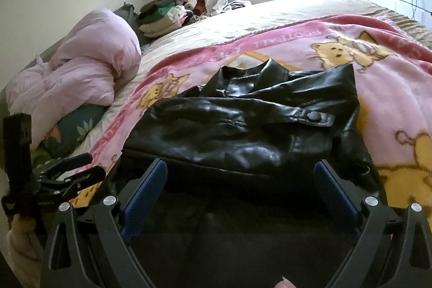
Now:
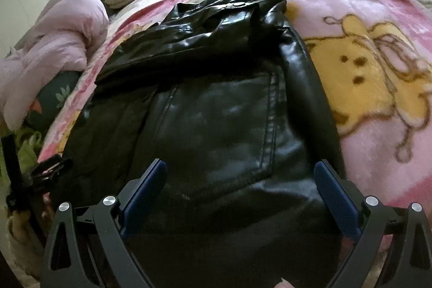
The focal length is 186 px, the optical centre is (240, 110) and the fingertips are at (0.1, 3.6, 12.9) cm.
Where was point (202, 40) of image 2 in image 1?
[266, 165]
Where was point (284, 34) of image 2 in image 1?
[363, 175]
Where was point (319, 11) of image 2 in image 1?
[390, 120]
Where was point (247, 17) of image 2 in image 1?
[327, 148]
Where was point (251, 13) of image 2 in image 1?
[331, 141]
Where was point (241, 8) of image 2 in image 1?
[318, 128]
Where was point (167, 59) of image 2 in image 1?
[218, 175]
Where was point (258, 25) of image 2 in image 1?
[336, 156]
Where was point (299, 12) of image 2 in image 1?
[368, 118]
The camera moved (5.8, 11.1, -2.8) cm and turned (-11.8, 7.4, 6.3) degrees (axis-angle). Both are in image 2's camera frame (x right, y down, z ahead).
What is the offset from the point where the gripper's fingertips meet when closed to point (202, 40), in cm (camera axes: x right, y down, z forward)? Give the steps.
In image 1: (266, 165)
Lens distortion: too large to triangulate
Depth by eye ≈ 23.0 cm
Right of the camera ≈ -5.0 cm
Down from the camera ≈ -9.3 cm
From the fingertips = (right, down, depth) - fingertips = (-5.0, -9.3, 23.0) - (0.1, 3.6, 12.9) = (-5.1, -12.9, 10.1) cm
Is that point where the fingertips would close? no
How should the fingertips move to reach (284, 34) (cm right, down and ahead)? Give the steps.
In image 1: (363, 175)
Lens distortion: too large to triangulate
Depth by eye ≈ 20.4 cm
Right of the camera ≈ 5.2 cm
Down from the camera ≈ -9.1 cm
From the fingertips = (right, down, depth) - fingertips = (5.2, -9.1, 20.4) - (0.1, 3.6, 12.9) = (5.1, -12.7, 7.5) cm
Is that point where the fingertips would close? no
